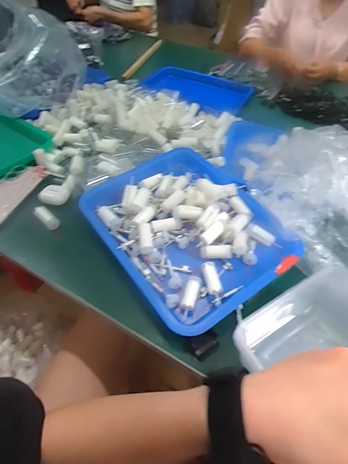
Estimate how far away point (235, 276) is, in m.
0.438
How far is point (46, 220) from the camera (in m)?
0.474
